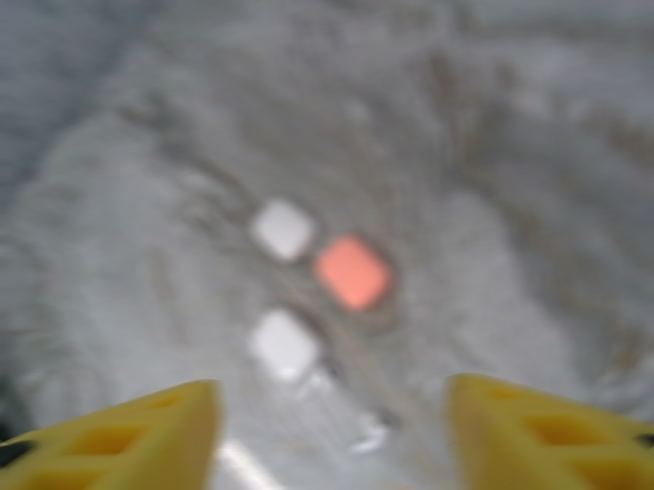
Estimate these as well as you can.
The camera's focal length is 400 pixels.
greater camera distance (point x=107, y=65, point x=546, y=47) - Point x=107, y=65
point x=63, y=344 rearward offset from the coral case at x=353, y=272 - 123 mm
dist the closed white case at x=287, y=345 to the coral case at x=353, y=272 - 77 mm
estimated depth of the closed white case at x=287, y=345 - 311 mm
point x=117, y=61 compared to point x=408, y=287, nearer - Point x=408, y=287
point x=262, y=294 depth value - 362 mm
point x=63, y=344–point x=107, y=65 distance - 475 mm
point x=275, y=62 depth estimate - 470 mm
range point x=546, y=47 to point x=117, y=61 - 653 mm
